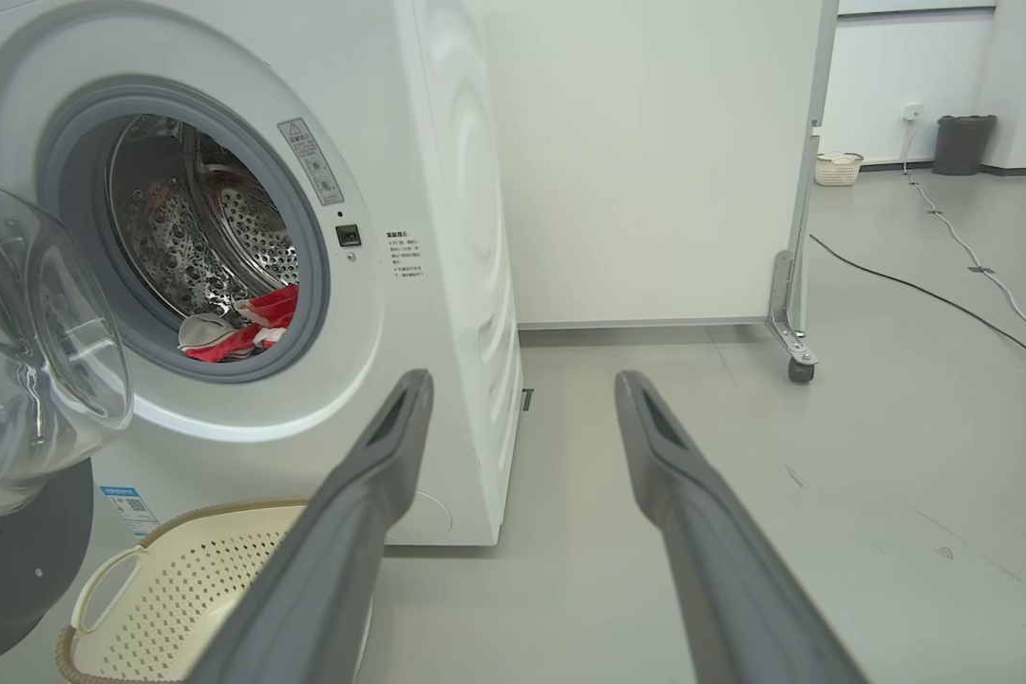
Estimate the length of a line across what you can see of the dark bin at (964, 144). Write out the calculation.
Real size ≈ 24.2 cm
Endpoints: (936, 141), (986, 147)
Size in pixels = √((986 - 936)² + (147 - 141)²) = 50 px
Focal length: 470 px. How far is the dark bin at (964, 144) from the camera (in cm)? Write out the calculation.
Distance from the camera = focal length × real size / size in pixels = 470 × 24.2 / 50 = 227.5 cm
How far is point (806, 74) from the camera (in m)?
0.787
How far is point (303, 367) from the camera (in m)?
0.540
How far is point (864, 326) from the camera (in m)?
1.096
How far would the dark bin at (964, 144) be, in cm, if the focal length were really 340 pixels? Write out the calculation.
Distance from the camera = focal length × real size / size in pixels = 340 × 24.2 / 50 = 164.6 cm
